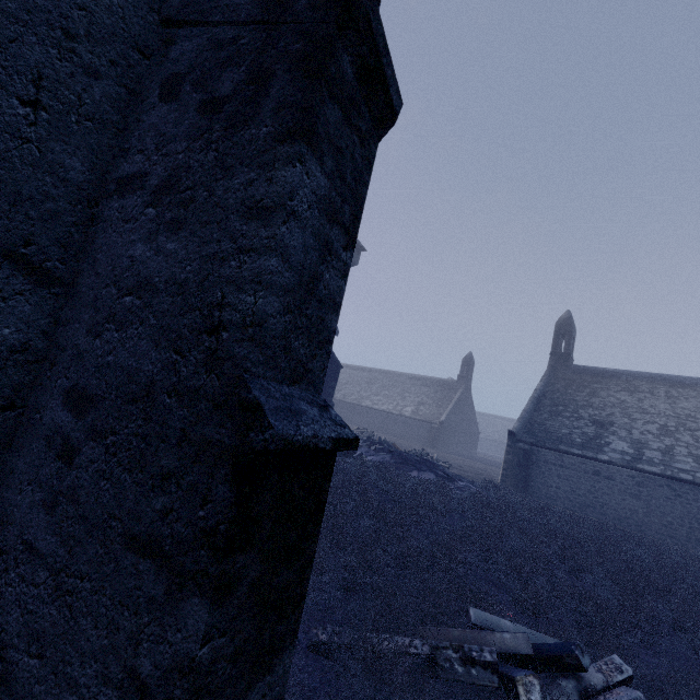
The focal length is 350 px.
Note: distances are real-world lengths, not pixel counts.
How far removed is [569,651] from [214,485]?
13.2 ft

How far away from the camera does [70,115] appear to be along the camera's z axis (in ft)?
5.09

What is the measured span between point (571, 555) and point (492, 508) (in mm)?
2658

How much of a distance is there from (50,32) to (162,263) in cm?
111

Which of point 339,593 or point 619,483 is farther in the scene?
point 619,483

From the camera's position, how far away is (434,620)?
3.61 meters

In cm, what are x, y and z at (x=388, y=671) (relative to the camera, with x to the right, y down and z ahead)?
(34, 283, 309)

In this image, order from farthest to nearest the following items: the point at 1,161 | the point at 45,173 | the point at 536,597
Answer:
the point at 536,597
the point at 45,173
the point at 1,161

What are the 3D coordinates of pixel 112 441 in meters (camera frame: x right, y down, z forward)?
(-0.89, 0.34, 1.31)

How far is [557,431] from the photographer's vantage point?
2002 cm

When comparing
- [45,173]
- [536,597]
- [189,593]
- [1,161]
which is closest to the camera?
[189,593]

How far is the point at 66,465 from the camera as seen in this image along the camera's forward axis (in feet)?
4.48

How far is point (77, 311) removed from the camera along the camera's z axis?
5.10ft

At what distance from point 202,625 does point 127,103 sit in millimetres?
2223

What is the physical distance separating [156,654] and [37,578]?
0.62 metres

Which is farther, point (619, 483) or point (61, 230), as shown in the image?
point (619, 483)

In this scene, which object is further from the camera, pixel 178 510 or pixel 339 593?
pixel 339 593

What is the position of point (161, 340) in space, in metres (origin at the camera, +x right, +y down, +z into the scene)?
(-0.72, -0.04, 1.33)

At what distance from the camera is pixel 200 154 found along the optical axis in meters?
1.48

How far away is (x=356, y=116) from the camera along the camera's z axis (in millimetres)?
1695

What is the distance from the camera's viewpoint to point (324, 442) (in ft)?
4.33

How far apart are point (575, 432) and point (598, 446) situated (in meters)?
1.37

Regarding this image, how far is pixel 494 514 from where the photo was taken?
10.2 m
